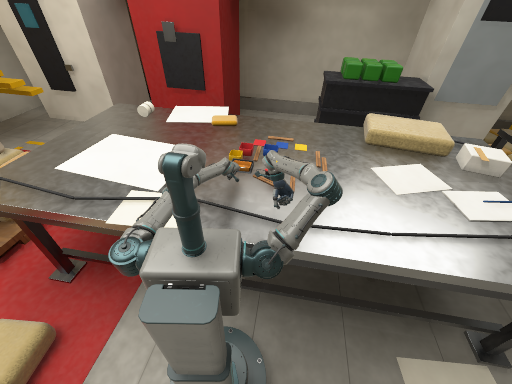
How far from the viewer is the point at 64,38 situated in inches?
125.50

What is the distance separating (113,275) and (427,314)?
7.270 ft

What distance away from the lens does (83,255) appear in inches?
68.24

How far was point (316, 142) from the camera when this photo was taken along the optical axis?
1.84m

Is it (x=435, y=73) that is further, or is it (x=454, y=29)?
(x=435, y=73)

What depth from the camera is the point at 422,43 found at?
10.071 feet

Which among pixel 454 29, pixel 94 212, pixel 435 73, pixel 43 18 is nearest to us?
pixel 94 212

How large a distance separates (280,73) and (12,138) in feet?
13.98

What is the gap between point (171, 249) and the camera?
0.66 m

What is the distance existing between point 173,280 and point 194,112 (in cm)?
190.1

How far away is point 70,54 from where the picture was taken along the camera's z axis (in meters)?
3.31

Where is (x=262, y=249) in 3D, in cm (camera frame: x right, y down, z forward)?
(1.9, 16.9, 69.6)

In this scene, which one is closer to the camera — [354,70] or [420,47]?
[354,70]

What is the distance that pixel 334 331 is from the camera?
62.85 inches

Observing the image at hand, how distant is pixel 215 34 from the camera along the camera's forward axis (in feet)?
9.25

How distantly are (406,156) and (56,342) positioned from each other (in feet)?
8.66

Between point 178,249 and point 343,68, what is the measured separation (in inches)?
124.05

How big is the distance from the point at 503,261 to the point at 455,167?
2.631 ft

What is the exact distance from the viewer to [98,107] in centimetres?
376.3

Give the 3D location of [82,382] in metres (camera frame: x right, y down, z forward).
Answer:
(-0.980, 1.076, 1.341)

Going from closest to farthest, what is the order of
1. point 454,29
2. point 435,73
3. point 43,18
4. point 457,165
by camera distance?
point 457,165
point 454,29
point 435,73
point 43,18

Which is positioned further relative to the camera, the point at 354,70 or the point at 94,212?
the point at 354,70

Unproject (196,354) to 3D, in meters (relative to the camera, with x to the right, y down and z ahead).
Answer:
(-0.161, 0.440, 0.642)
